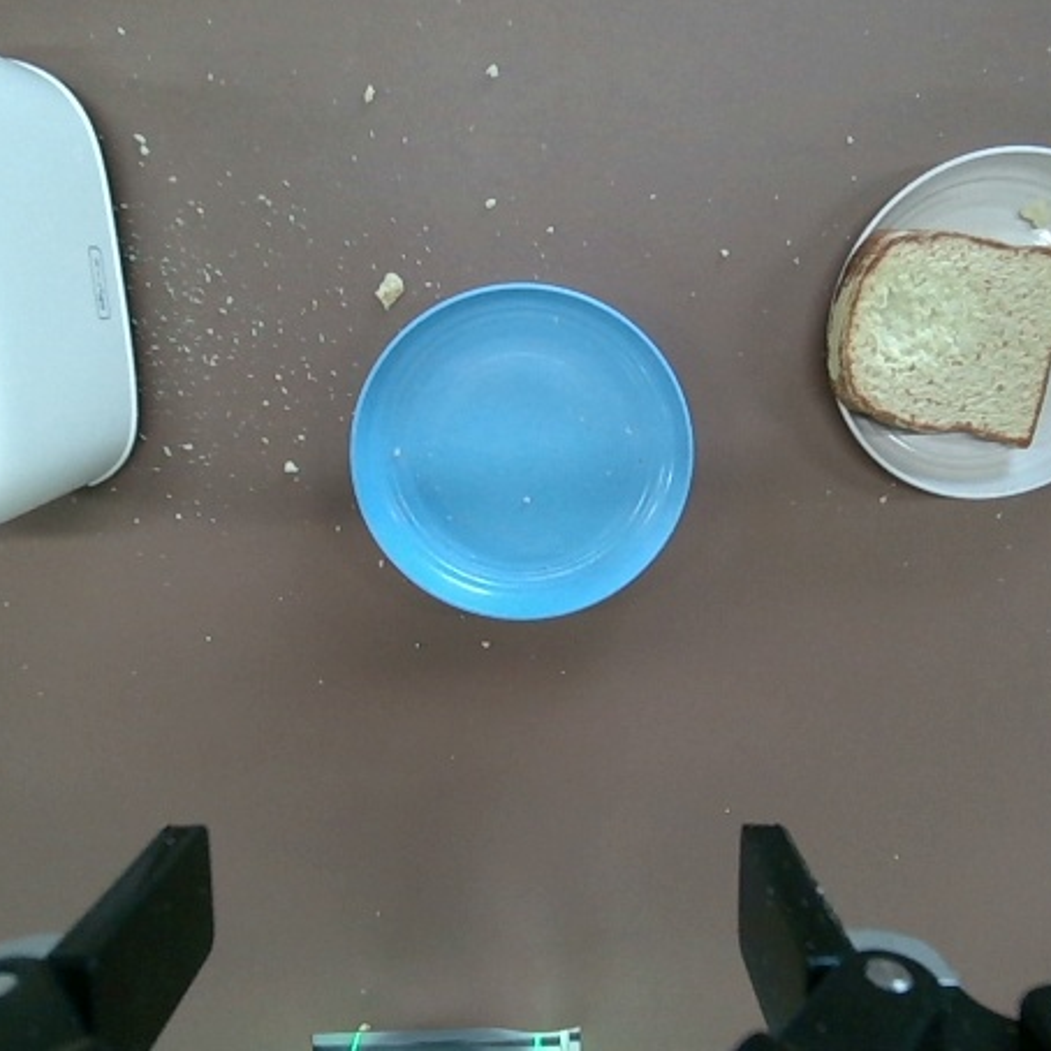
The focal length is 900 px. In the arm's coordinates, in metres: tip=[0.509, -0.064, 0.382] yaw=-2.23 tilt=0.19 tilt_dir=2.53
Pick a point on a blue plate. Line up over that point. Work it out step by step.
Blue plate: pixel (519, 424)
Going straight down, the gripper lands at: (510, 431)
Error right in the image ≈ 0.006 m
Error up in the image ≈ 0.003 m
Image right, in the arm's axes = (cos(yaw), sin(yaw)) = (cos(-2.23), sin(-2.23)) = (-0.612, -0.790)
Image up, in the arm's axes = (-sin(yaw), cos(yaw)) = (0.790, -0.612)
Move = error right * image right + error up * image up = 0.006 * (-0.612, -0.790) + 0.003 * (0.790, -0.612) = (-0.001, -0.007) m
Goal = tip + move = (0.509, -0.064) + (-0.001, -0.007) = (0.508, -0.071) m
Length of the move = sqrt((-0.001)^2 + (-0.007)^2) = 0.007 m
Lined up before the move (within 0.02 m)? 0.007 < 0.02, so yes
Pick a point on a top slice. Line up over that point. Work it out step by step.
Top slice: pixel (947, 322)
Going straight down, the gripper lands at: (510, 431)
Error right in the image ≈ 0.243 m
Error up in the image ≈ 0.060 m
Image right, in the arm's axes = (cos(yaw), sin(yaw)) = (cos(-2.23), sin(-2.23)) = (-0.612, -0.790)
Image up, in the arm's axes = (-sin(yaw), cos(yaw)) = (0.790, -0.612)
Move = error right * image right + error up * image up = 0.243 * (-0.612, -0.790) + 0.060 * (0.790, -0.612) = (-0.101, -0.229) m
Goal = tip + move = (0.509, -0.064) + (-0.101, -0.229) = (0.408, -0.293) m
Length of the move = sqrt((-0.101)^2 + (-0.229)^2) = 0.250 m
Lined up before the move (within 0.02 m)? 0.250 >= 0.02, so no
